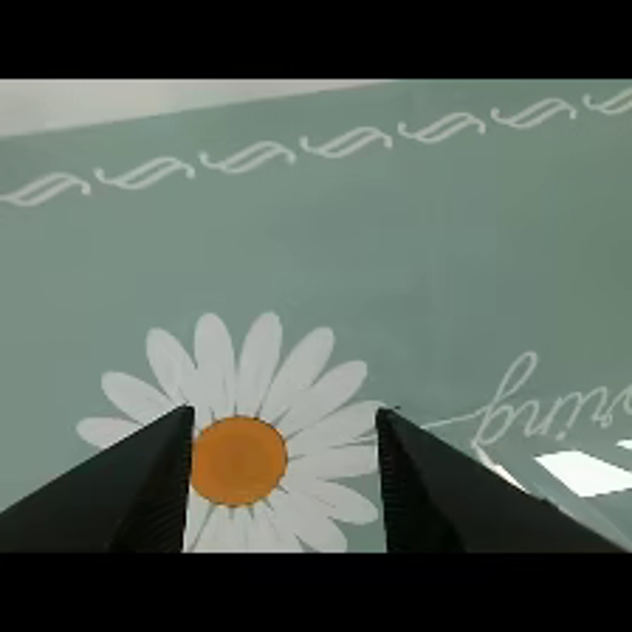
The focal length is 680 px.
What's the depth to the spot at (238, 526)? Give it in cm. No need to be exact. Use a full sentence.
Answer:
The spot at (238, 526) has a depth from the camera of 26 centimetres.
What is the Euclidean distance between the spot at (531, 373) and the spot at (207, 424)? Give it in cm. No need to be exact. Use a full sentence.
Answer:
The 3D distance between the spot at (531, 373) and the spot at (207, 424) comes to 13 centimetres.
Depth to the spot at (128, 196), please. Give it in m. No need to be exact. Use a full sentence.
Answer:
The range from the camera to the spot at (128, 196) is 0.23 metres.
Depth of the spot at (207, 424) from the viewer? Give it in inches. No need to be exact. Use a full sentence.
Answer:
Looking through the camera, the spot at (207, 424) is about 10 inches away.
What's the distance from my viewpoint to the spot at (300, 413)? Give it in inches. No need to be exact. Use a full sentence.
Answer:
The camera is separated from the spot at (300, 413) by 10 inches.
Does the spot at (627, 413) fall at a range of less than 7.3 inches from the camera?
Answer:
No
